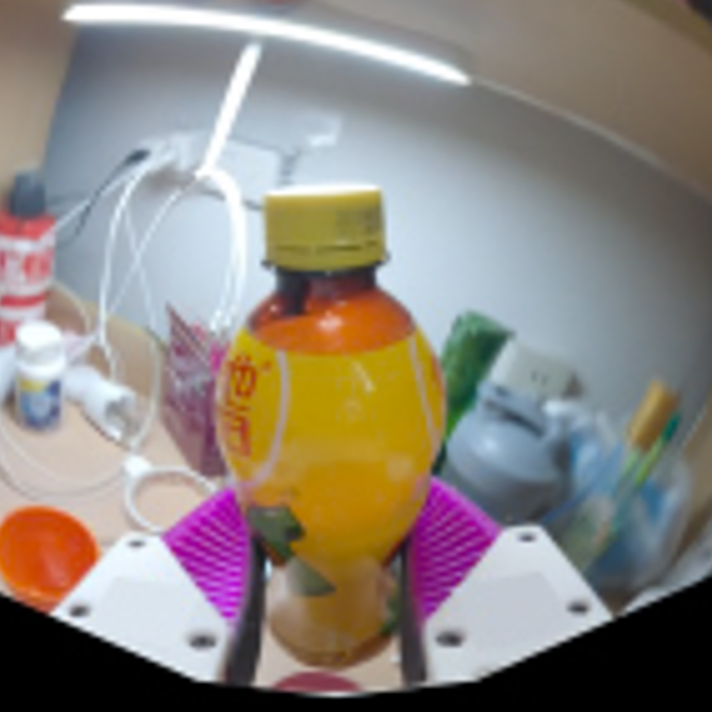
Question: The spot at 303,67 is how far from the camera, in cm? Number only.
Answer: 46.5

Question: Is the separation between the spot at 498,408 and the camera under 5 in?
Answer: Nope

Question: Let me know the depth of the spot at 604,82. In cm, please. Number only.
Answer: 21.3

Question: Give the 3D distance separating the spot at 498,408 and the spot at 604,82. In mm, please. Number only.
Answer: 239

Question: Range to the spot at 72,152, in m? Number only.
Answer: 0.540

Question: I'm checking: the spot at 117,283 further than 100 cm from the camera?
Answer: Nope

